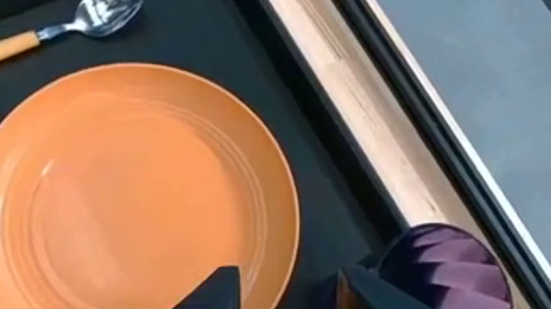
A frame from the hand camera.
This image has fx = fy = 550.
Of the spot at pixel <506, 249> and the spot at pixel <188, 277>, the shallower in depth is the spot at pixel <188, 277>.
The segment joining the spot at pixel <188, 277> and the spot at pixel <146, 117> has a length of 14.1 cm.
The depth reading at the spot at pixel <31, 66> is 46.0 cm.
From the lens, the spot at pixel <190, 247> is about 44.0 cm away.
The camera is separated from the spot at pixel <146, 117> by 46.6 cm.
